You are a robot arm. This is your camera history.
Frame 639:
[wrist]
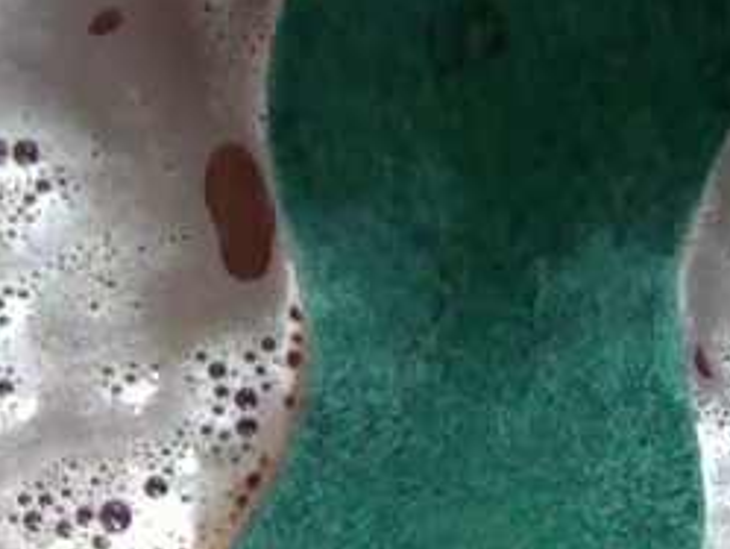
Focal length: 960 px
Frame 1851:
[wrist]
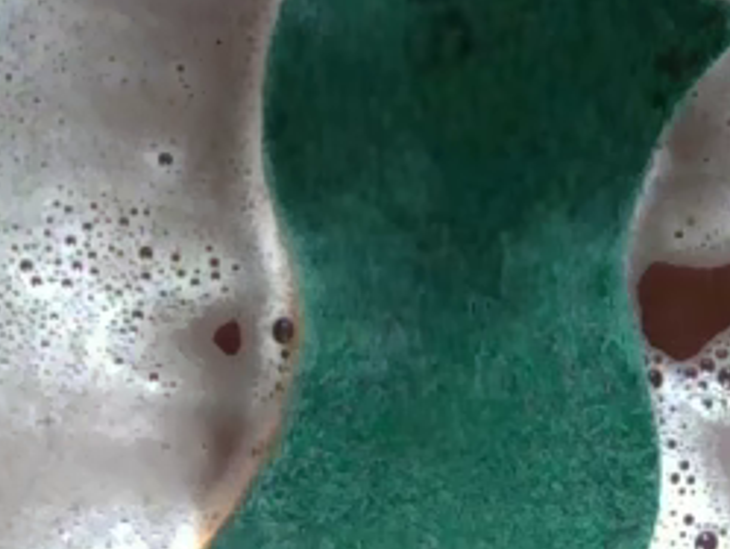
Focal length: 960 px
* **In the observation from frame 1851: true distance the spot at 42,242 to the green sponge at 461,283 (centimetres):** 7.1
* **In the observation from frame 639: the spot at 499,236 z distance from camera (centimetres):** 12.7
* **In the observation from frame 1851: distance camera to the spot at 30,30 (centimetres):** 16.1
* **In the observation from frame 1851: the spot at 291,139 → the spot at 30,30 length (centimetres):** 5.0
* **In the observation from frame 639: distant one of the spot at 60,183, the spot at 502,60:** spot at 60,183
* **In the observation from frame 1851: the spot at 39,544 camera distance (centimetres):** 16.6
